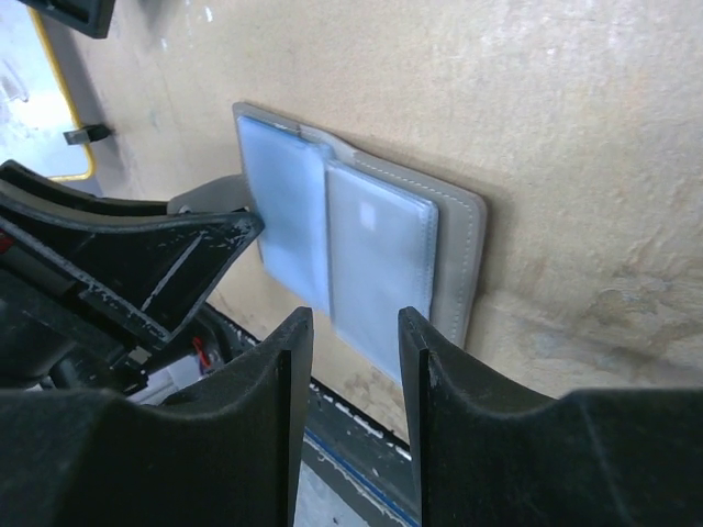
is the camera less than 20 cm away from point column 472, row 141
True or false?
True.

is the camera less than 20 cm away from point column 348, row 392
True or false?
False.

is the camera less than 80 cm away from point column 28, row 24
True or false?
True.

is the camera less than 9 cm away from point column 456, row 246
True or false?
False.

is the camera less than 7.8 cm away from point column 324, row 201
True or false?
False.

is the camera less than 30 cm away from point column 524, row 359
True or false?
True.

